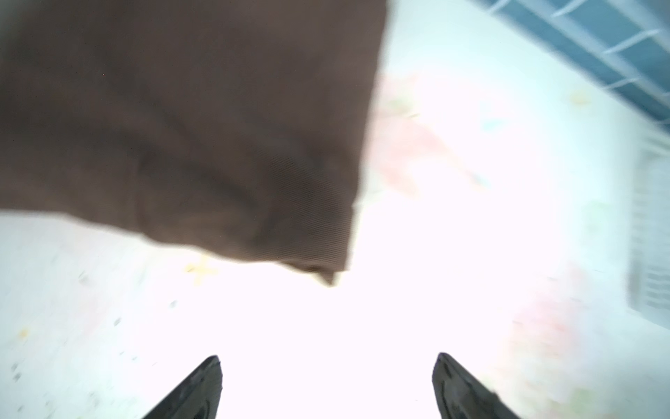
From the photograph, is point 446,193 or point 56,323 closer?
point 56,323

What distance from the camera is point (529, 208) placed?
279mm

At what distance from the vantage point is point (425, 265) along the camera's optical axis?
239 millimetres

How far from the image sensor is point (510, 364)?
26.9 centimetres

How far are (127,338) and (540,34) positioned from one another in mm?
518

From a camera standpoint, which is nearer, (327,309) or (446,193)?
(327,309)

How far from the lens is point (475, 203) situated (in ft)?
0.843

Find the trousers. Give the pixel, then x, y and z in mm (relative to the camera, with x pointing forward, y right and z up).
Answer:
(199,126), at (150, -81, 60)

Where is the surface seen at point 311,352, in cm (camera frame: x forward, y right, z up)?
(20.7, -1.3, -10.3)

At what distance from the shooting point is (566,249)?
11.60 inches

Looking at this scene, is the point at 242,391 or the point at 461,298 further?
the point at 461,298

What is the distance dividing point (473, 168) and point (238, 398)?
12.12 inches

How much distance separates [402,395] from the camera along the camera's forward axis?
231 millimetres

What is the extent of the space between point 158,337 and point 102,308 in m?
0.042

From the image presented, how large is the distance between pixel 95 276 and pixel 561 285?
0.475 metres

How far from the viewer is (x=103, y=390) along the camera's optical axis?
16.6 cm

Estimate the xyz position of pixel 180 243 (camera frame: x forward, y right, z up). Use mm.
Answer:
(172, -107, -11)

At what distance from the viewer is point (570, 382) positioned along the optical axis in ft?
0.968
